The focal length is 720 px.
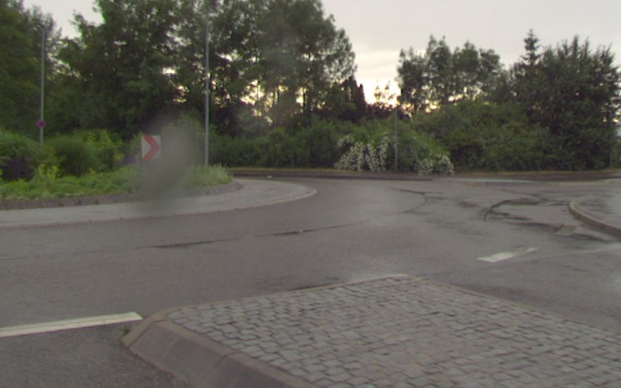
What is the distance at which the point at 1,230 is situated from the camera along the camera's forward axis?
11341mm

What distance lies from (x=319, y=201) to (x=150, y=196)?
12.6 feet

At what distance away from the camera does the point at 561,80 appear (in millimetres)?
41513

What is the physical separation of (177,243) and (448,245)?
3.79 m

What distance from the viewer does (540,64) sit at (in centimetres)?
4385

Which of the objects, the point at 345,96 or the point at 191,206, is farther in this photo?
the point at 345,96

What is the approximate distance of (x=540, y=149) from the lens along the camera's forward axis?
39174 millimetres

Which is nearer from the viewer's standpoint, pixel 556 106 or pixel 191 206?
pixel 191 206

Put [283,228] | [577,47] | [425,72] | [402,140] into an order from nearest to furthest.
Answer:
1. [283,228]
2. [402,140]
3. [577,47]
4. [425,72]

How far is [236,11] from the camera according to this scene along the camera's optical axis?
141 feet

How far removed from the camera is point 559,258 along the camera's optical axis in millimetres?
9431

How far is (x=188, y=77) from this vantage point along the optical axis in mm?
40788

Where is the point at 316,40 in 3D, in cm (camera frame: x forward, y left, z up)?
(4336, -39, 905)

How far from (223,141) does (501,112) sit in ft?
54.9

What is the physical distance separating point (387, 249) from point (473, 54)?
42.0 meters

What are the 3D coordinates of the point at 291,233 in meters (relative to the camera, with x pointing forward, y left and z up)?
(11.33, 0.28, -0.59)

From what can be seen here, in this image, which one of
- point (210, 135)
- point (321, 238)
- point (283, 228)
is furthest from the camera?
point (210, 135)

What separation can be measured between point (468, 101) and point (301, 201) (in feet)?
116

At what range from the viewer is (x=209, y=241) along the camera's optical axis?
10562 millimetres

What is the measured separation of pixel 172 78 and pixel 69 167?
86.3 ft

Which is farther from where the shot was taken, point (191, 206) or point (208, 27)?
point (208, 27)

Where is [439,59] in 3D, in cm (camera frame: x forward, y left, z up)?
(5187, -943, 960)

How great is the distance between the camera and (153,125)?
44322 mm
